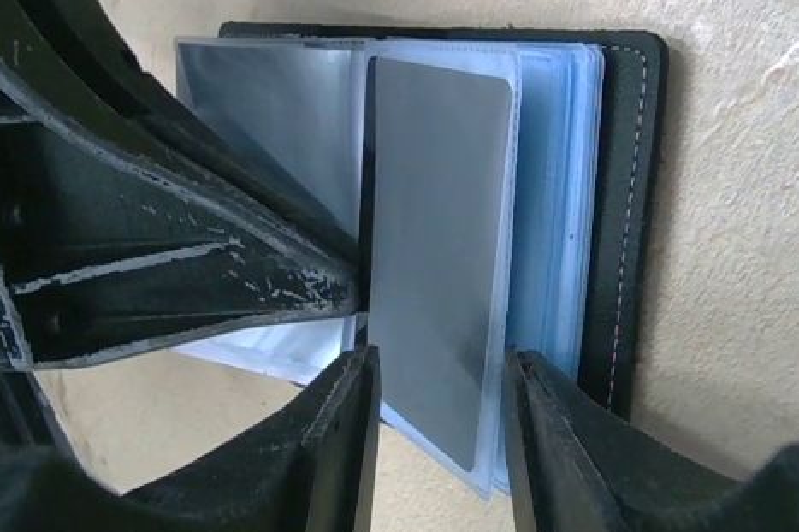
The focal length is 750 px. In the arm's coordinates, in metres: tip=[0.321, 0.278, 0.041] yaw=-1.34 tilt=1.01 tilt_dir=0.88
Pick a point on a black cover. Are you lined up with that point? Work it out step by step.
Black cover: at (637, 52)
Going straight down, the gripper lands at: (477, 321)
Gap right in the image ≈ 0.030 m
Gap up in the image ≈ 0.055 m
Image right, in the arm's axes = (cos(yaw), sin(yaw)) = (cos(-1.34), sin(-1.34)) = (0.229, -0.973)
Image up, in the arm's axes = (-sin(yaw), cos(yaw)) = (0.973, 0.229)
Move = gap right × image right + gap up × image up = 0.030 × (0.229, -0.973) + 0.055 × (0.973, 0.229) = (0.060, -0.017) m
Goal = tip + move = (0.321, 0.278) + (0.060, -0.017) = (0.381, 0.261) m
Distance to move = √(0.060² + (-0.017)²) = 0.062 m
Lined up (within 0.02 m)? 0.062 ≥ 0.02, so no
